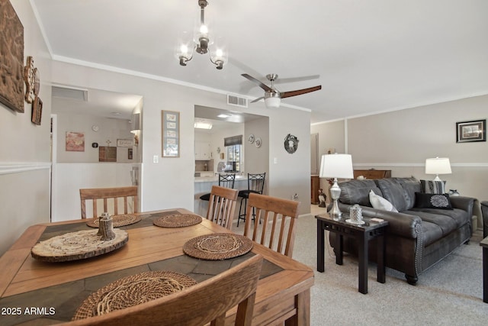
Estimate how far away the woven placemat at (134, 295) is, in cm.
69.7
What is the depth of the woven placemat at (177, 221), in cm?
153.7
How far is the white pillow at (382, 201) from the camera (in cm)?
263.1
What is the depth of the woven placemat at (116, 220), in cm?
153.5
